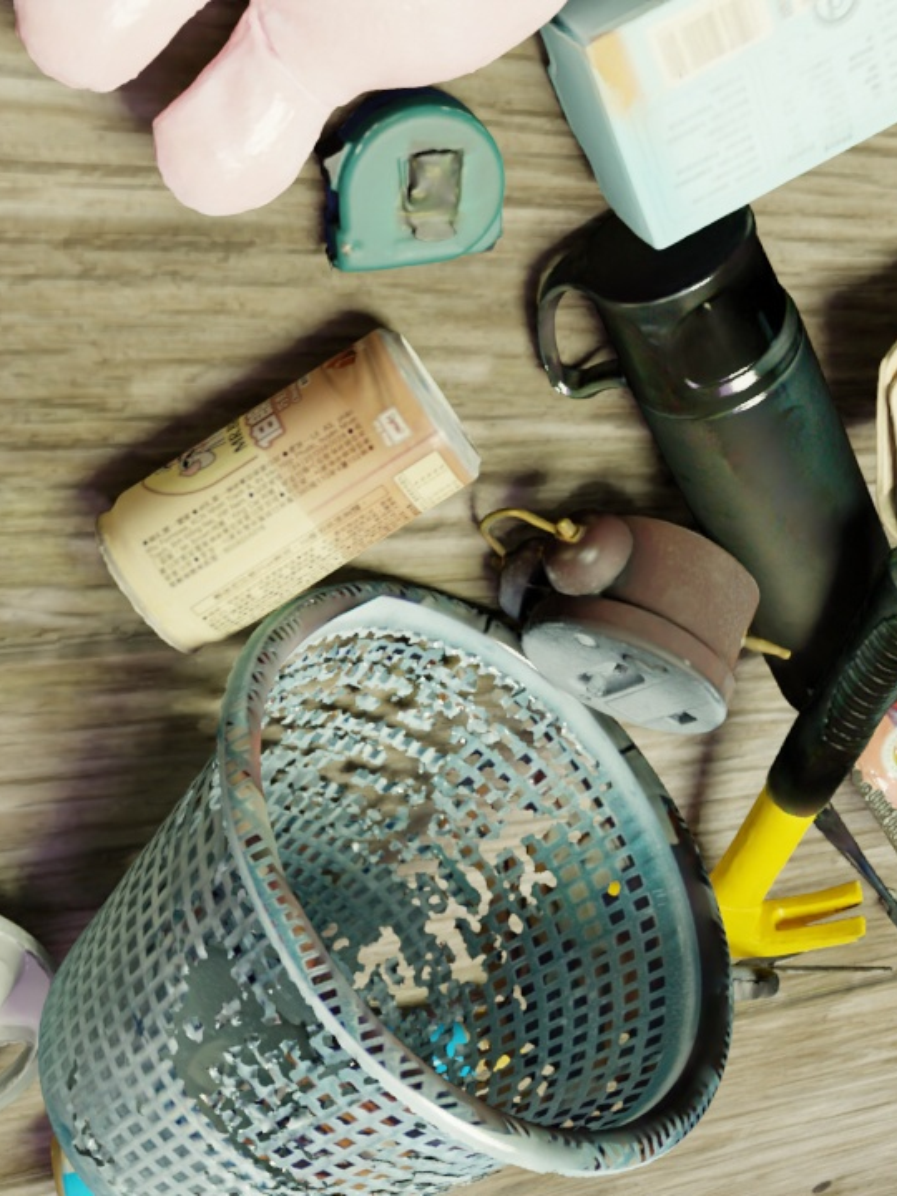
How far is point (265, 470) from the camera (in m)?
0.471
